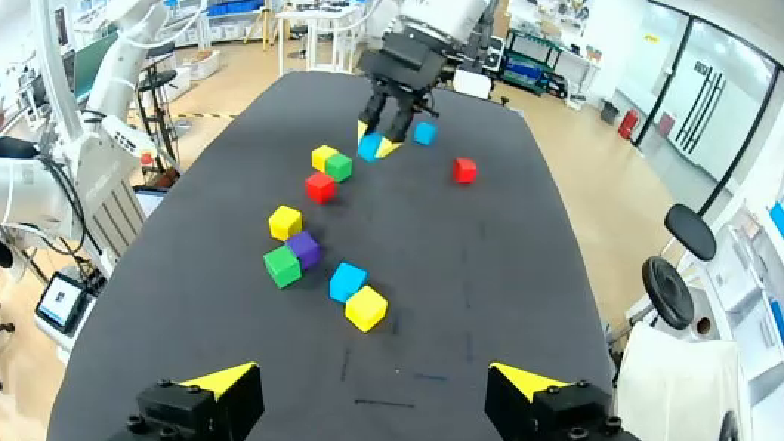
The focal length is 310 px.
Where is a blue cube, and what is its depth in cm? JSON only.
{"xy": [348, 280], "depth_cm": 32.4}
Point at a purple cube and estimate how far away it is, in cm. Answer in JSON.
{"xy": [302, 243], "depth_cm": 34.4}
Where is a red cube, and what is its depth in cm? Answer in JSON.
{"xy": [321, 187], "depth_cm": 41.0}
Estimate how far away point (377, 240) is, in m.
0.403
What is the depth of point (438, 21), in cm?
28.8
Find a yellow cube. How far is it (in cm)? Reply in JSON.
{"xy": [367, 307], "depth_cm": 30.7}
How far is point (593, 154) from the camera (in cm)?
247.8
